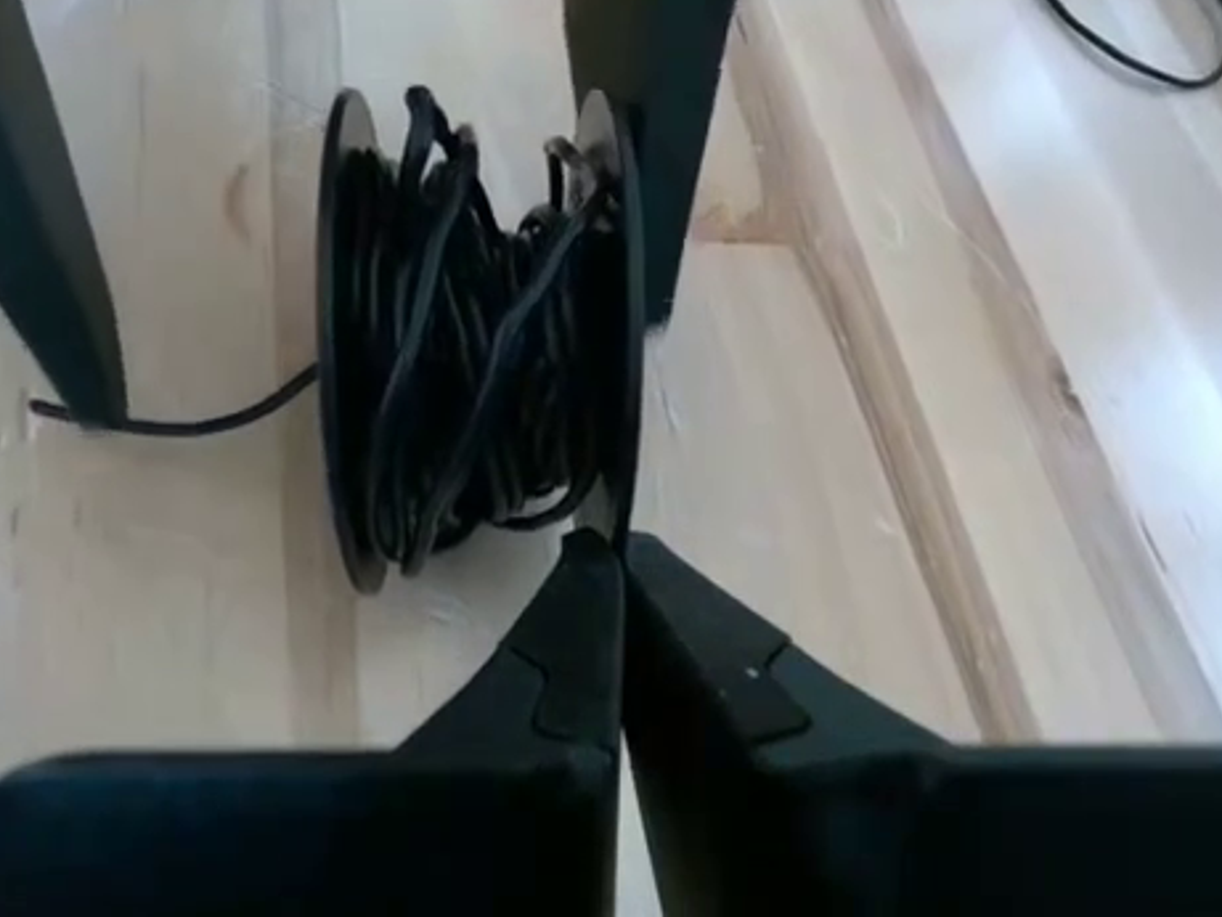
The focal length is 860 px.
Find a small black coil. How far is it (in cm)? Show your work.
Location: (467, 332)
Edge pixels: (335, 331), (600, 331)
Apparent size = 600 − 335 = 265 px
Actual size ≈ 3.3 cm
Depth = focal length × actual size / apparent size = 860 × 3.3 / 265 = 10.7 cm
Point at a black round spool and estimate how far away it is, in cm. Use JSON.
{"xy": [616, 271], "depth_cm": 10.6}
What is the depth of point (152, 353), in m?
0.147
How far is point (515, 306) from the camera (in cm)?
10.6
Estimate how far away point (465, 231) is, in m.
0.111
